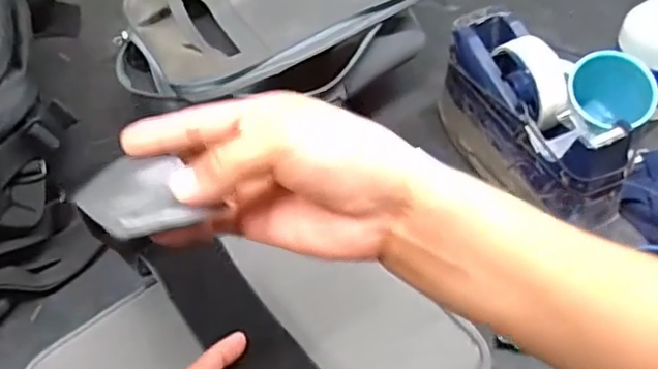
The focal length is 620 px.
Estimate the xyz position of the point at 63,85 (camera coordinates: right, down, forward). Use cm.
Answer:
(-29.8, -11.1, 70.6)

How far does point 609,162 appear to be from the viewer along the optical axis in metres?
0.481

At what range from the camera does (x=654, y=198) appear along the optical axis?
1.818ft

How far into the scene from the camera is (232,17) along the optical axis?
1.983ft

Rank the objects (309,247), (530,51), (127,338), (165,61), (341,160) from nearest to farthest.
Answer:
(341,160) < (309,247) < (127,338) < (530,51) < (165,61)

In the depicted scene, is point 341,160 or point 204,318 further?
point 204,318

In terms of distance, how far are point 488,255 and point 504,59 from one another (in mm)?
335

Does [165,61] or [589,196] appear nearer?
[589,196]

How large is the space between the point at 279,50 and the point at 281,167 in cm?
33.1

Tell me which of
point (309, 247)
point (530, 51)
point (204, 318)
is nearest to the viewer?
point (309, 247)

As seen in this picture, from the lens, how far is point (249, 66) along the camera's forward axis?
0.553 m

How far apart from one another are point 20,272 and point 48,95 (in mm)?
230

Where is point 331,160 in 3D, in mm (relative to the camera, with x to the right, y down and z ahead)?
(1, -9, 247)

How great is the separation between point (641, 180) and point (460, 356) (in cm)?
29.6

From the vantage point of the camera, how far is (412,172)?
25.2cm

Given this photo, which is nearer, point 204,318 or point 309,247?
point 309,247

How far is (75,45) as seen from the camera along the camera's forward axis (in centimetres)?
75.9

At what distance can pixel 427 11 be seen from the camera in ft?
2.550

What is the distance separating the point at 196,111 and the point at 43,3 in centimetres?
51.7

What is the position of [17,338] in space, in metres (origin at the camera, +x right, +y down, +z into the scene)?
(-0.260, 0.128, 0.519)

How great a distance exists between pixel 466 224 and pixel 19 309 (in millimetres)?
440

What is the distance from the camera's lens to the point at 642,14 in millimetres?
576

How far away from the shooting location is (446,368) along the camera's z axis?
1.299 ft
